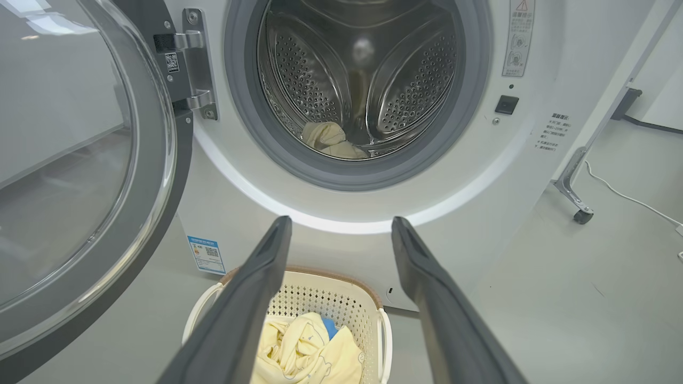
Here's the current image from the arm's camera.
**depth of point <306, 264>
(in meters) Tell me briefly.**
Point <306, 264> appears at a camera distance of 0.51 m.

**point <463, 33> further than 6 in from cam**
yes

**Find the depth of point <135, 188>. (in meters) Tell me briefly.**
The camera sees point <135, 188> at a depth of 0.26 m.

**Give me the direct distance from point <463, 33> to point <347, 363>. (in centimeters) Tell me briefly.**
The 3D distance between point <463, 33> and point <347, 363> comes to 53 cm.

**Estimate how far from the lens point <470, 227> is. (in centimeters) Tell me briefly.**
The depth of point <470, 227> is 41 cm.

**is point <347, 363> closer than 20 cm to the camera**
no

